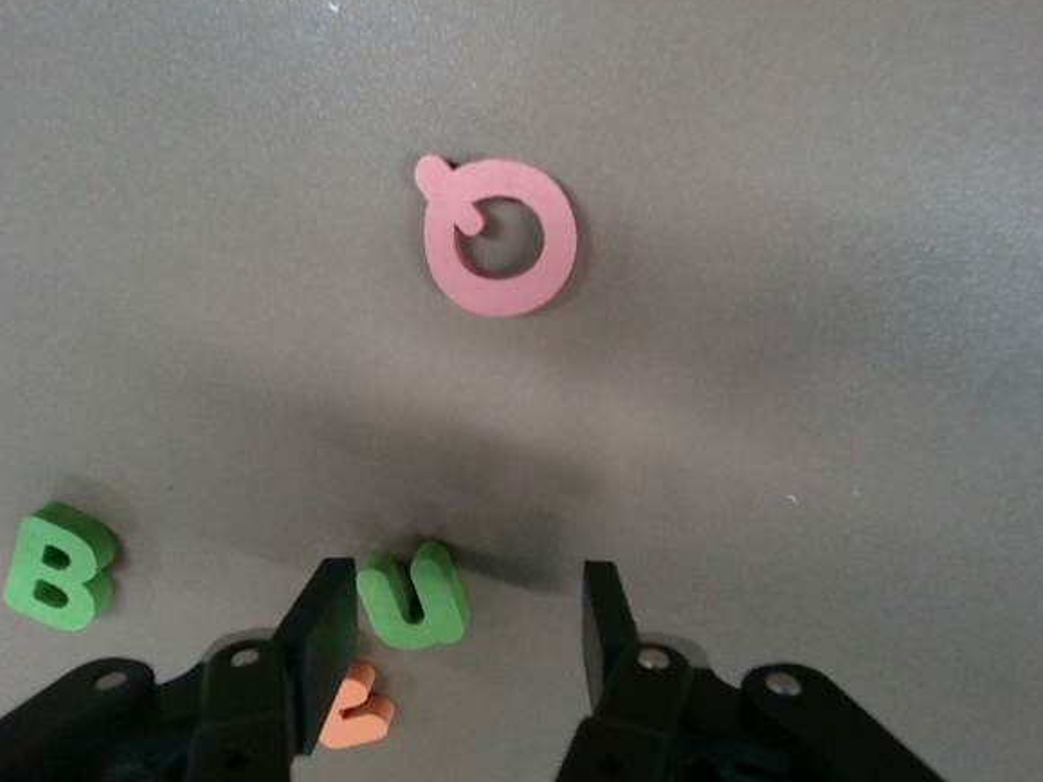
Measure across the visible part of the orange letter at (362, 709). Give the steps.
True size ≈ 2.0 cm
Endpoints: (347, 749), (377, 675)
Apparent size = √((377 - 347)² + (749 - 675)²) = 80 px
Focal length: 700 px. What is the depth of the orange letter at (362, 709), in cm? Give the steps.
Depth = focal length · true size / apparent size = 700 · 2.0 / 80 = 17.5 cm
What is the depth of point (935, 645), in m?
0.168
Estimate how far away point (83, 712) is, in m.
0.099
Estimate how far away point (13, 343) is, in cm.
17.2
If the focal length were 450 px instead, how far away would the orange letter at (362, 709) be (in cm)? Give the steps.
Depth = focal length · true size / apparent size = 450 · 2.0 / 80 = 11.2 cm
